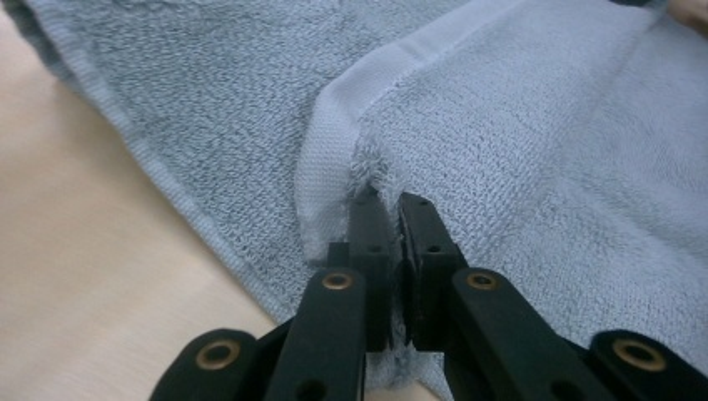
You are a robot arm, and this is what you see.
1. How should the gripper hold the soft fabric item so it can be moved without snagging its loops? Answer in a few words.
Pinch the edge gently
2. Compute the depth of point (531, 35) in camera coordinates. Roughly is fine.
roughly 23 cm
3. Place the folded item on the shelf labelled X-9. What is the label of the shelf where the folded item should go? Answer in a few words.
Shelf X-9
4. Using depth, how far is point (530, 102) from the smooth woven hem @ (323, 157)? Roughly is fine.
roughly 13 cm
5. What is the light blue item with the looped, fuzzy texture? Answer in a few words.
A folded terry towel
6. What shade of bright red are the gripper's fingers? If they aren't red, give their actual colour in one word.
Black
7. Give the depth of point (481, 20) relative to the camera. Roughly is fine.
roughly 22 cm
